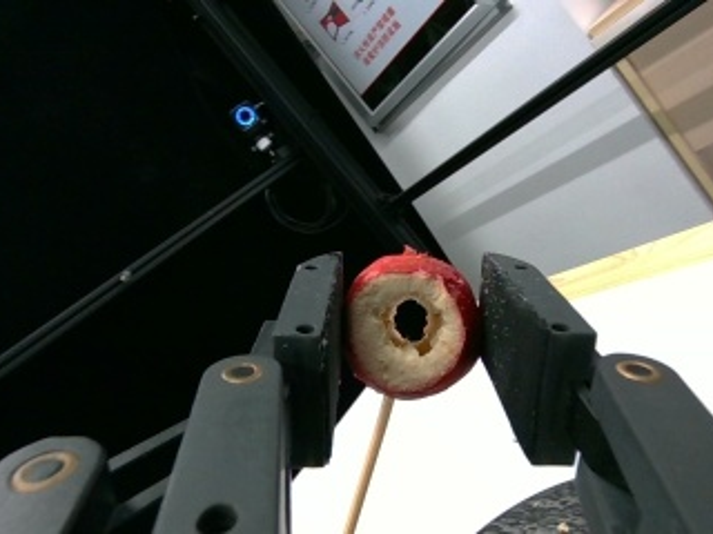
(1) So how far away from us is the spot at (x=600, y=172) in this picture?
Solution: ~1.4 m
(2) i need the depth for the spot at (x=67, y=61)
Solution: ~1.3 m
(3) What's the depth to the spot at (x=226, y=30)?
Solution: ~1.4 m
